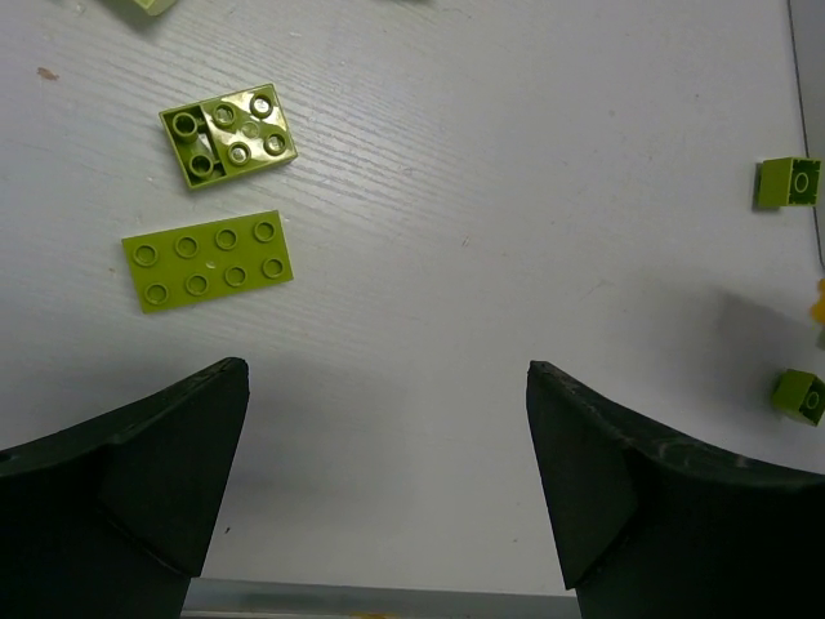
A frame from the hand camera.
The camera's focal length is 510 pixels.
Would `dist(the green brick @ [789, 181]) > dist(the lime green lego @ [219, 258])` evaluate to true, with dist measured from the camera?
=> yes
Which way, right or left, should you tell someone standing behind the camera and facing the same way to turn so the lime green lego @ [219, 258] is straight ahead?
=> left
If the arm must approach the lime green lego @ [219, 258] from the side without crossing over the green brick @ [789, 181] in the image, should it come from the right or left?
=> left
